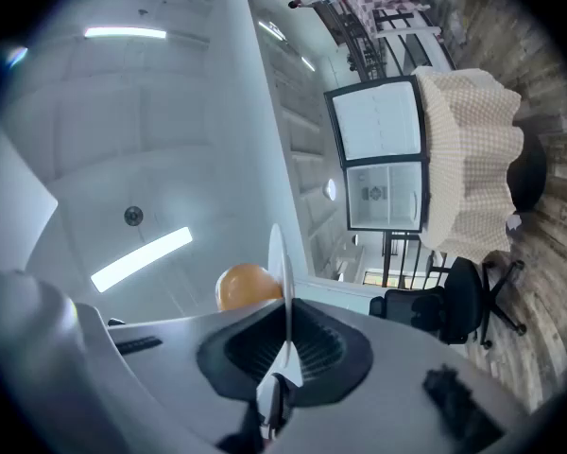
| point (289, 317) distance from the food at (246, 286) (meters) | 0.04 |
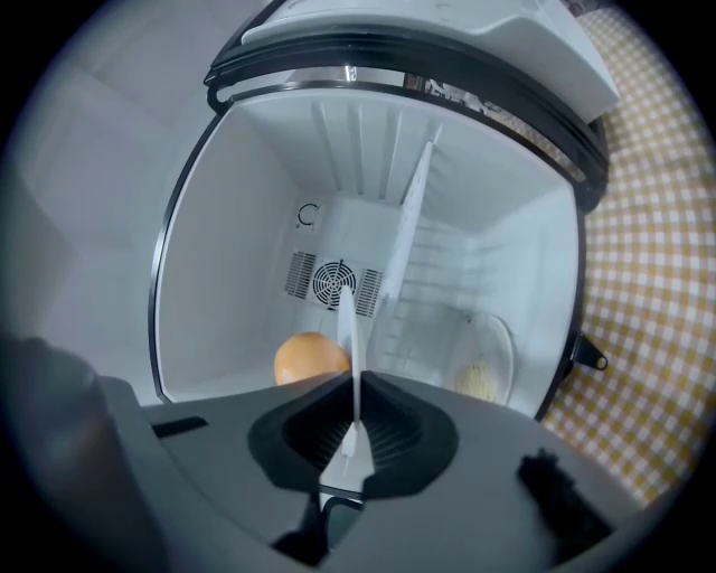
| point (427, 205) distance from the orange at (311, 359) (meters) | 0.29 |
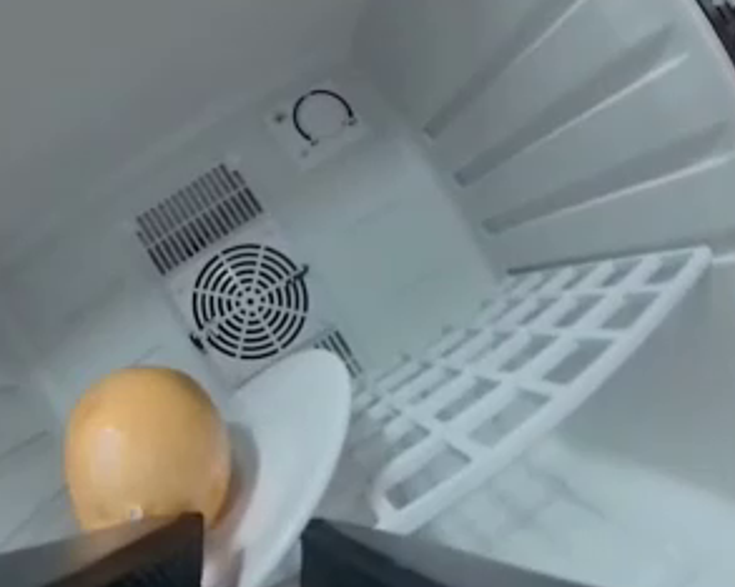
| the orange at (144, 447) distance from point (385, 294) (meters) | 0.21 |
